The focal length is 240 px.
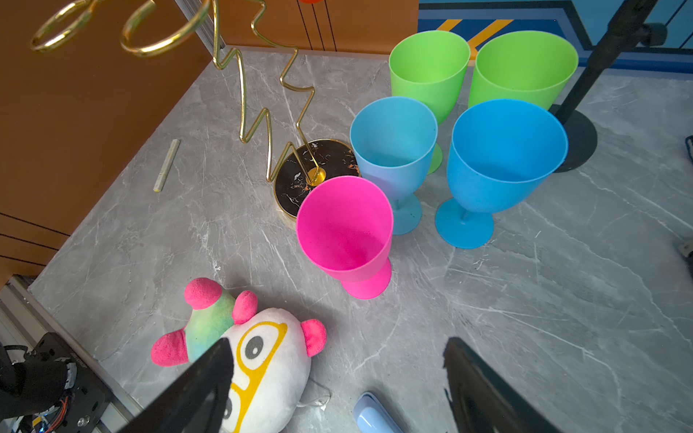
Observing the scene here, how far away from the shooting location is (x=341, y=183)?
8.96 inches

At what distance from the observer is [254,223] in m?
0.43

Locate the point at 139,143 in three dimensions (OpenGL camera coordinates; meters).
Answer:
(-0.556, 0.184, -0.631)

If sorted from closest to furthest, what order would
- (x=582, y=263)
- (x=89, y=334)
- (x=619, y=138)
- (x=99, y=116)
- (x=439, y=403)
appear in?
(x=439, y=403)
(x=582, y=263)
(x=619, y=138)
(x=89, y=334)
(x=99, y=116)

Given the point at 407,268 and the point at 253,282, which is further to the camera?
the point at 253,282

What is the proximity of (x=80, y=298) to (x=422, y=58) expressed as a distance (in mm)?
684

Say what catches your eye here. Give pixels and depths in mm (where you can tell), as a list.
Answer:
- gold wine glass rack (242,92)
- stick (167,164): 528 mm

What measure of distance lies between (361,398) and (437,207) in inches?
9.91

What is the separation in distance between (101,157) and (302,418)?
705 mm

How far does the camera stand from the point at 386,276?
13.07 inches

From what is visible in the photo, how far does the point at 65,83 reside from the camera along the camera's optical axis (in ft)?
1.59

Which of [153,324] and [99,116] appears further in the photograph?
[99,116]

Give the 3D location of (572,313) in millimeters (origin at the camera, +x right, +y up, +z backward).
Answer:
(255, -102, -289)

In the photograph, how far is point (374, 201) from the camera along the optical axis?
0.23m

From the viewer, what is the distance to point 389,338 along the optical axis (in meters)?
0.31

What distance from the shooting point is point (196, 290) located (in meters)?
0.30

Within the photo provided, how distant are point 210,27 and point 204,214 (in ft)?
1.89

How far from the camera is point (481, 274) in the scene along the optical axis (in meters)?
0.32
